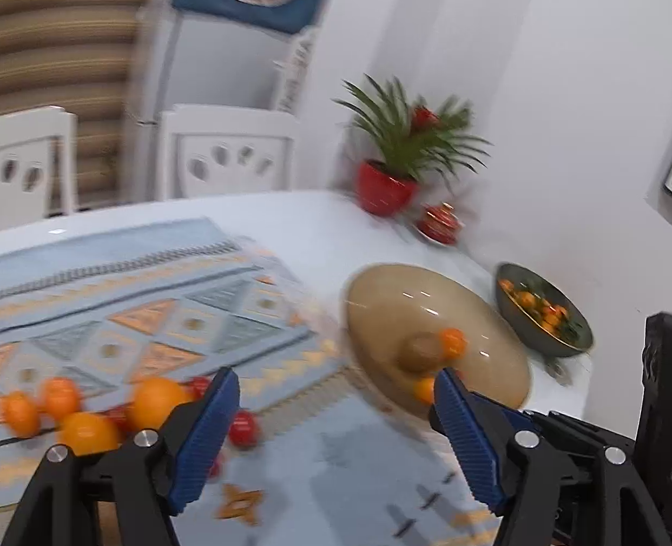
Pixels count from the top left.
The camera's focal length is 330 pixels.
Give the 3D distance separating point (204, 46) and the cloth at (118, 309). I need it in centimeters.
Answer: 98.7 cm
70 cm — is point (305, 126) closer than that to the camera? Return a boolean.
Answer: false
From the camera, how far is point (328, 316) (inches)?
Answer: 17.6 in
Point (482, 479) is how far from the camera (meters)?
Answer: 0.068 m
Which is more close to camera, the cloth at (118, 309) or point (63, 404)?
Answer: point (63, 404)
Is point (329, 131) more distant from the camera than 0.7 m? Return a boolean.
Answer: true
